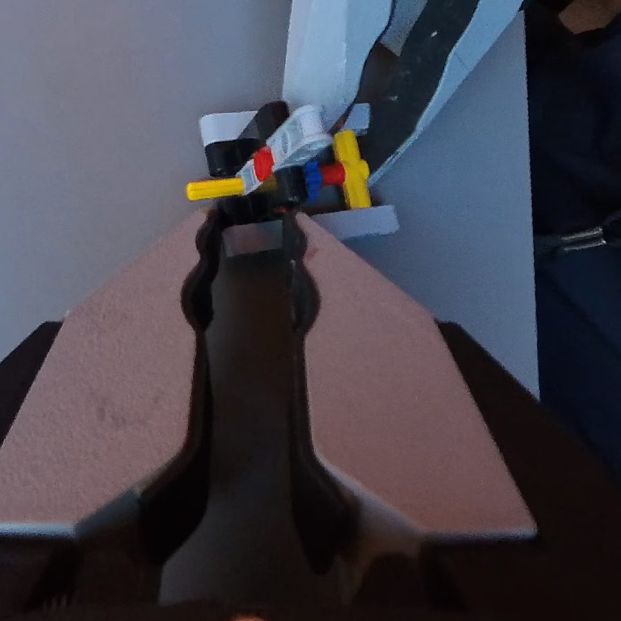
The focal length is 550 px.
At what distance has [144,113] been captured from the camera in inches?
5.86

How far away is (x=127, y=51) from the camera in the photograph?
0.491ft

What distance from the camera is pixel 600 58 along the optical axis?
256mm

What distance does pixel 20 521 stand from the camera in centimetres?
6.3

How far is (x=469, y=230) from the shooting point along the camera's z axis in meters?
0.20

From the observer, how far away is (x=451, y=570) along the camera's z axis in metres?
0.07

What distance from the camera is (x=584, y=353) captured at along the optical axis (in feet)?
0.87

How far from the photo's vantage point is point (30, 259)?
5.07 inches

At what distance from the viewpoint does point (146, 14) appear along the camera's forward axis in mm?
154
